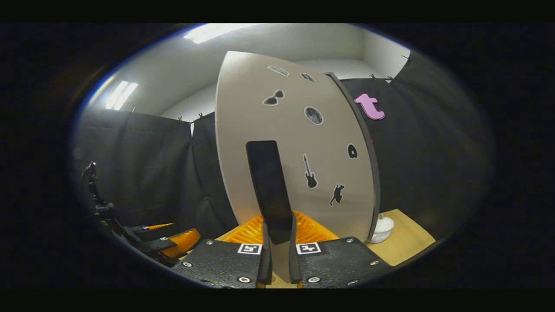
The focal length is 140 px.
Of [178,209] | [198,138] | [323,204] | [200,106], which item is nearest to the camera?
[323,204]

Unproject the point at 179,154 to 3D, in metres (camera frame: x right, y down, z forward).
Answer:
(-0.728, -0.046, 0.825)

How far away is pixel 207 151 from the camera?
979 mm

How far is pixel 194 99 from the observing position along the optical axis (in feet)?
5.02

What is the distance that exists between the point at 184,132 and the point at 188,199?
615 mm

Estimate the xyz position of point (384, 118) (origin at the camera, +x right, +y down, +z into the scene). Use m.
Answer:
(0.796, -0.349, 0.760)

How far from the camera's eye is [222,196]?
950mm

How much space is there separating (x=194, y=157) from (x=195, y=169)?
4.75 inches

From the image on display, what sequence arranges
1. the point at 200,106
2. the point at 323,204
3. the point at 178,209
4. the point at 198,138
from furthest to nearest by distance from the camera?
the point at 200,106, the point at 198,138, the point at 178,209, the point at 323,204

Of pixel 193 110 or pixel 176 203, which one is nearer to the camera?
pixel 176 203

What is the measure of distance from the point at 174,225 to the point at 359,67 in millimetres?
2889

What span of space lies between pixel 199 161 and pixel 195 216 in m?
0.49

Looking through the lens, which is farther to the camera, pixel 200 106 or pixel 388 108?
pixel 200 106

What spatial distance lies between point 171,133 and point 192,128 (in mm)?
292

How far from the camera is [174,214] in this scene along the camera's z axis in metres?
0.67

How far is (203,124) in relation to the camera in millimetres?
1025

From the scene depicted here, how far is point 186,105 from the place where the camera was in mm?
1528

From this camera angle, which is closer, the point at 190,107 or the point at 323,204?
the point at 323,204

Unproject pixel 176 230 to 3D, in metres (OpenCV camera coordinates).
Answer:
(-0.725, 0.574, 0.648)

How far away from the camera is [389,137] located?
736 mm

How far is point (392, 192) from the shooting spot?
0.69 metres

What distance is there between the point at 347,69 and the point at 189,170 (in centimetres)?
227.5

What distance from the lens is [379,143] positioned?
2.500 feet
